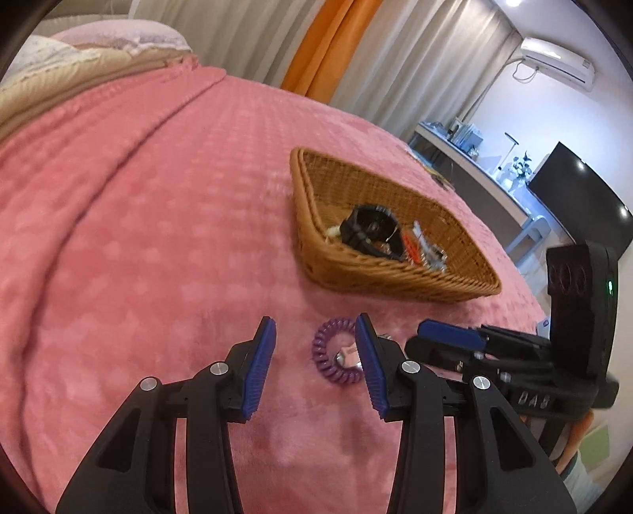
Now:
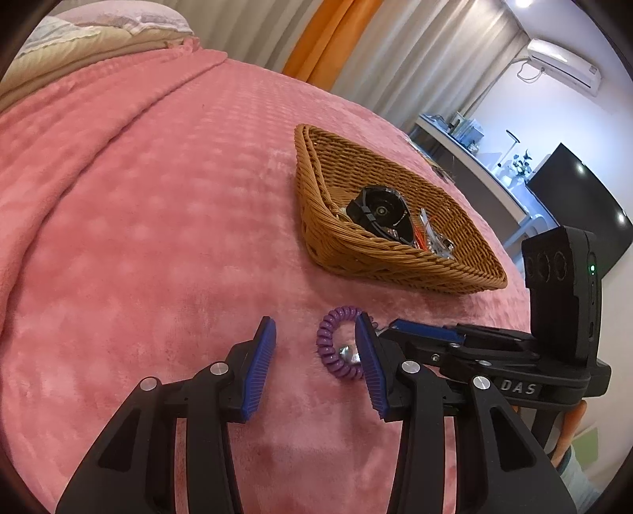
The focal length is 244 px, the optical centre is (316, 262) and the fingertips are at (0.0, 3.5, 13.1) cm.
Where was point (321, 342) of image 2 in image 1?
[316, 350]
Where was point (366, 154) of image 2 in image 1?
[359, 172]
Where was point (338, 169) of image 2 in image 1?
[333, 188]
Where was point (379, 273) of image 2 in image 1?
[371, 286]
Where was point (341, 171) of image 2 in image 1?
[336, 189]
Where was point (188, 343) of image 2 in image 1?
[199, 352]
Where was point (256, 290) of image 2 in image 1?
[257, 304]
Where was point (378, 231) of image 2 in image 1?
[367, 248]
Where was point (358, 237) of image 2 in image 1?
[345, 258]
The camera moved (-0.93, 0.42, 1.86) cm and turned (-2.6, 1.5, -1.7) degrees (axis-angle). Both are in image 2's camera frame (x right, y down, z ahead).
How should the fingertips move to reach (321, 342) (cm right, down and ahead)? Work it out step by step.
In image 1: (316, 350)
Lens distortion: small
Without the rotation = (316, 350) rotated by (2.6, -1.5, 1.7) degrees = (307, 338)
Shift in x = 307 − 321 = -14 px
Pixels from centre = 307 − 316 = -9 px
Depth = (focal length × move right − pixels from centre × move ahead) / shift = (244 × (-0.93) − (-9) × 1.86) / (-14) = (-226.92 − (-16.74)) / (-14) = -210.18 / (-14) = 15.0 cm
Right of the camera ≈ 0.3 cm
Down from the camera ≈ 5.1 cm
Offset = (right, down, depth) − fingertips = (0.3, 5.1, 15.0) − (0.0, 3.5, 13.1) = (0.3, 1.6, 1.9) cm
Between the fingers? no
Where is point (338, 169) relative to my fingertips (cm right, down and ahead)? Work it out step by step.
In image 1: (333, 188)
Lens distortion: small
Without the rotation = (333, 188) rotated by (2.6, -1.5, 1.7) degrees = (329, 176)
Shift in x = 329 − 338 = -9 px, too small to triangulate
Depth ≈ 28.2 cm
Right of the camera ≈ 2.6 cm
Down from the camera ≈ -11.3 cm
Offset = (right, down, depth) − fingertips = (2.6, -11.3, 28.2) − (0.0, 3.5, 13.1) = (2.6, -14.8, 15.1) cm
Between the fingers? no
